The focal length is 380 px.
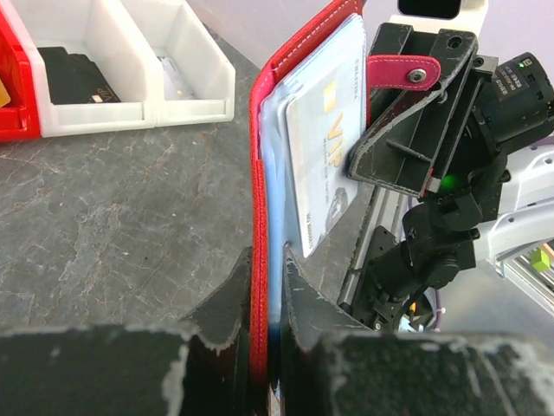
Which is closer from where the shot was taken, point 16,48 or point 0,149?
point 16,48

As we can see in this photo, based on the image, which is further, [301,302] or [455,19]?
[455,19]

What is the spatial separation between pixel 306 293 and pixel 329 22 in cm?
9.4

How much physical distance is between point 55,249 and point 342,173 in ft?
0.889

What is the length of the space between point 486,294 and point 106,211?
0.634 meters

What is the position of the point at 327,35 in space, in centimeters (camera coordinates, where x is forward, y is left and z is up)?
(13.1, -1.8, 6.0)

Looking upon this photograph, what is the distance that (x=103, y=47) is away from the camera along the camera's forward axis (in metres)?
0.447

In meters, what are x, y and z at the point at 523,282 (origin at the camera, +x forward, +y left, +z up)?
(0.758, -0.500, -0.152)

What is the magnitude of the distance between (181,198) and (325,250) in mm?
203

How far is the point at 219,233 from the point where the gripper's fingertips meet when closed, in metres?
0.284

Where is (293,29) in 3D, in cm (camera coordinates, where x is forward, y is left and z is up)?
(67.3, -3.0, 32.1)

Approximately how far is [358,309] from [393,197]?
0.942 feet

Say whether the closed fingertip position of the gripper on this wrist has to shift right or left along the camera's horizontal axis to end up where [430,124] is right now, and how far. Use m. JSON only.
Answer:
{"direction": "right", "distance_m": 0.095}

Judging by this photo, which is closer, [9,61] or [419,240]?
[9,61]

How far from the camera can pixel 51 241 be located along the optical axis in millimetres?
323

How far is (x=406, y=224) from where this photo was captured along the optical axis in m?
0.458

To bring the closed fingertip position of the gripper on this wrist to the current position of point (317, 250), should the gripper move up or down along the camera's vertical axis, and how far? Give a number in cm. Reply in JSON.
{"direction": "down", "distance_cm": 3.7}

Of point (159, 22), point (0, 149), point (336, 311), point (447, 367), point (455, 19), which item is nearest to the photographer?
point (447, 367)

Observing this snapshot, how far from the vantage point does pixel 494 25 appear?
22.11 inches

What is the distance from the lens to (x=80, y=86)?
0.424 m

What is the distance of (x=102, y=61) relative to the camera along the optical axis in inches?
18.01

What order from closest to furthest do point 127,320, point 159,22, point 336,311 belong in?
point 336,311 → point 127,320 → point 159,22

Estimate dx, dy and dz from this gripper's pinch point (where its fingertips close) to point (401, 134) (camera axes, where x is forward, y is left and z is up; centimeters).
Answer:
(6.3, -7.4, 6.0)

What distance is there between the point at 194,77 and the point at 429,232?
376 mm

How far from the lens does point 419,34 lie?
234 mm

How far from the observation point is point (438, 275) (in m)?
0.428

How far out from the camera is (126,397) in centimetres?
3.0
